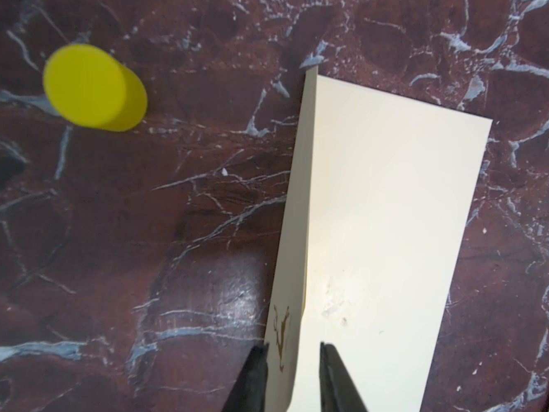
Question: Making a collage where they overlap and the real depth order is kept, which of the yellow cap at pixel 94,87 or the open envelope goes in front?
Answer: the yellow cap

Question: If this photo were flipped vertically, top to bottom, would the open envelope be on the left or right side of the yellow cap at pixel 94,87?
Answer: right

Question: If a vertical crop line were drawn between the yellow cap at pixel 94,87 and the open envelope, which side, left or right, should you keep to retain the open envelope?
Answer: right

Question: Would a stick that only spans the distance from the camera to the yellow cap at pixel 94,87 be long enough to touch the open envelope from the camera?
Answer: no

